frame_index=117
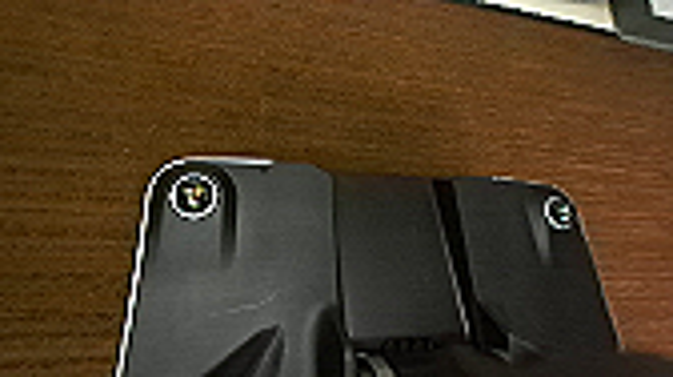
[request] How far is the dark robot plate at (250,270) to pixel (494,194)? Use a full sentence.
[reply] A straight line from the dark robot plate at (250,270) to pixel (494,194) would be 37.9 centimeters long.
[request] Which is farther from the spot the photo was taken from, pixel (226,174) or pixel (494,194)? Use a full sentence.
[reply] Seen from the camera, of pixel (226,174) and pixel (494,194) the further one is pixel (494,194).
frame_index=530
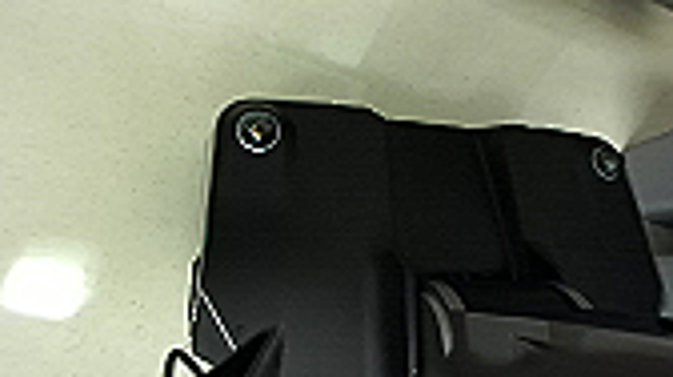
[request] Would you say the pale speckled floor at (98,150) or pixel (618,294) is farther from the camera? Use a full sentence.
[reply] Checking the pale speckled floor at (98,150) against pixel (618,294), the farther from the camera turns out to be the pale speckled floor at (98,150).
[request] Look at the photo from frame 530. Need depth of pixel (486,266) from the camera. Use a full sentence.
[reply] Pixel (486,266) appears at a camera distance of 49.6 centimeters.
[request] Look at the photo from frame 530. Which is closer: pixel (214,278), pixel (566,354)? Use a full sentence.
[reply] In the depth comparison of pixel (214,278) and pixel (566,354), the closer one is pixel (566,354).
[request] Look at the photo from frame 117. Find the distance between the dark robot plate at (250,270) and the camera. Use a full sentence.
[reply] Measured from the camera, the dark robot plate at (250,270) is 42.8 centimeters away.
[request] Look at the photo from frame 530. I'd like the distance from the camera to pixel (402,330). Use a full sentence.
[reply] The camera depth at pixel (402,330) is 40.5 centimeters.
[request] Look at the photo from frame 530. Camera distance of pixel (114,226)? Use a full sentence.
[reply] In camera coordinates, pixel (114,226) has a depth of 66.6 centimeters.
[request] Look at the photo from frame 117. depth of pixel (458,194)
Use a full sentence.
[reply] Looking through the camera, pixel (458,194) is about 54.1 centimeters away.
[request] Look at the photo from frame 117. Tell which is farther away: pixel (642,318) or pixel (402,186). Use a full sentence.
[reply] Of pixel (642,318) and pixel (402,186), the more distant from the viewpoint is pixel (642,318).
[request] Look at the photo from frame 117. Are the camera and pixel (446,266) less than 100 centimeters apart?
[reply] Yes.
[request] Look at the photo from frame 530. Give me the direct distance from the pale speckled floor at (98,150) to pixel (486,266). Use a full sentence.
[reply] Measured in 3D, the distance from the pale speckled floor at (98,150) to pixel (486,266) is 70.6 centimeters.
